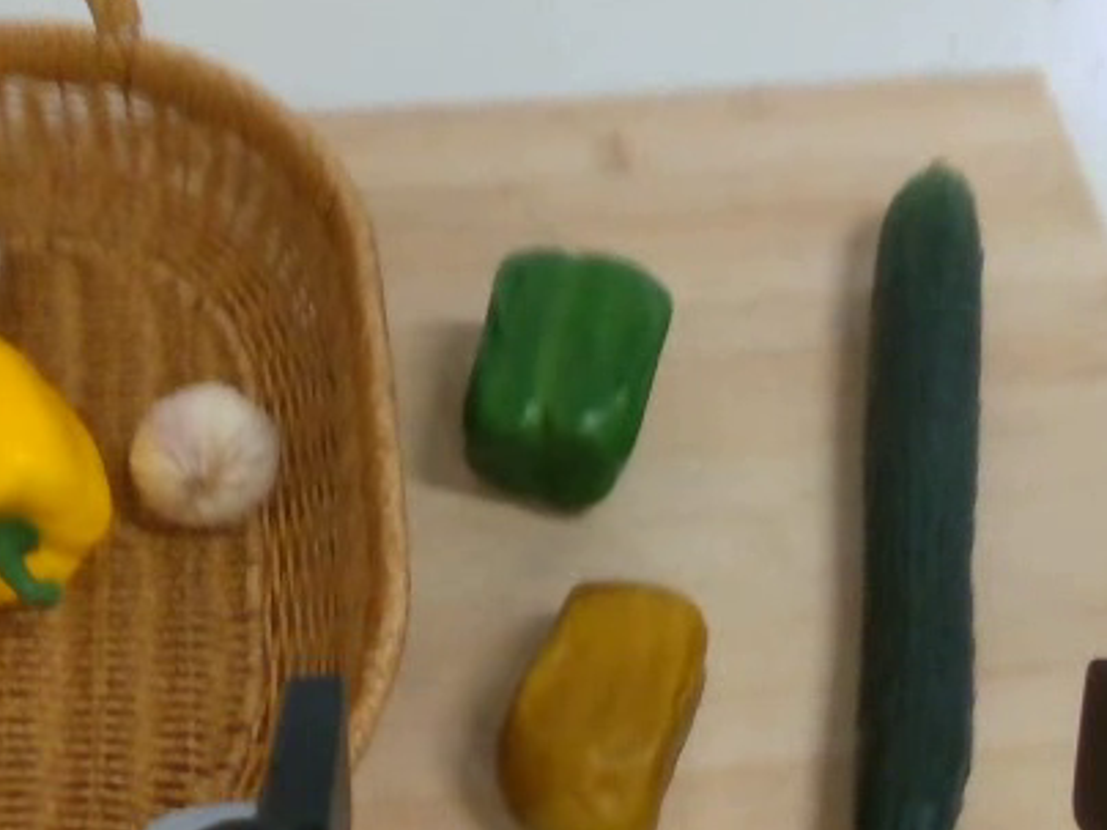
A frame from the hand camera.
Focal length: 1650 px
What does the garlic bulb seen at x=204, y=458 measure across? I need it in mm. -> 46
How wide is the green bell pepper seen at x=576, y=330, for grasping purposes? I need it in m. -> 0.058
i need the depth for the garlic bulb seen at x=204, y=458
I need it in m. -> 0.534
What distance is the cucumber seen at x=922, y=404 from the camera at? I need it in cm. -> 57.1
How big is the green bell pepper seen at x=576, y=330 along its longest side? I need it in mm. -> 87
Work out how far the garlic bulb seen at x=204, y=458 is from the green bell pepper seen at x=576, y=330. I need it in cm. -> 13.1
